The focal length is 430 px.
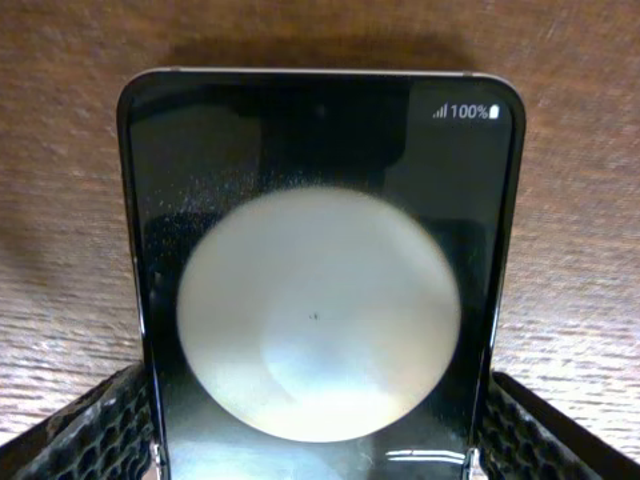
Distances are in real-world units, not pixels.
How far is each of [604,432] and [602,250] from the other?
0.048 metres

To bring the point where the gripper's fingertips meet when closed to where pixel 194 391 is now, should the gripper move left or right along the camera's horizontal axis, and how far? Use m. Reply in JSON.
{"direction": "left", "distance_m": 0.025}

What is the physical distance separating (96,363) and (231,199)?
54mm

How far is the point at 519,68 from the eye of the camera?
0.264 feet

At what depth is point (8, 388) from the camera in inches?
3.89

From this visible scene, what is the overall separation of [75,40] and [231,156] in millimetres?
37

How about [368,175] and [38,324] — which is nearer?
[368,175]

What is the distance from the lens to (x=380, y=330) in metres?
0.079

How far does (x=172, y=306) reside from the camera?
80 mm

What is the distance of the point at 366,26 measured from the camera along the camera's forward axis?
0.078 meters

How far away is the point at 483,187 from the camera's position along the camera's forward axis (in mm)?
75

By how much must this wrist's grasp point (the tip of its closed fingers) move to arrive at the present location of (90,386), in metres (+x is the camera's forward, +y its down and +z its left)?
(0.004, -0.001, 0.053)

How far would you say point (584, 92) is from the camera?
0.082m

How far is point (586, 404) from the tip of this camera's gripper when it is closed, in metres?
0.064

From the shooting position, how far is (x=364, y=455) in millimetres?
88

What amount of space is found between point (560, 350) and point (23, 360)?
12.1cm

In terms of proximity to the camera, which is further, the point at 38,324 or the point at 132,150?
the point at 38,324

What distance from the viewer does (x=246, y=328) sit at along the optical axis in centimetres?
8.0

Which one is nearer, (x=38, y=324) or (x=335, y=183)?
(x=335, y=183)

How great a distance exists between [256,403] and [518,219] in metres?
0.064

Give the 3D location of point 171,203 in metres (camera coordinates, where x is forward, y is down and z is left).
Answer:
(0.075, -0.006, 0.026)

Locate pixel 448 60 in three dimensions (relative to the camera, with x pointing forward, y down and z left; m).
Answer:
(0.080, -0.033, -0.024)

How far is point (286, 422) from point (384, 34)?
0.076m

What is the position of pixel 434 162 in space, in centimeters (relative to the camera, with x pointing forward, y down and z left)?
(7.3, -1.3, -1.9)
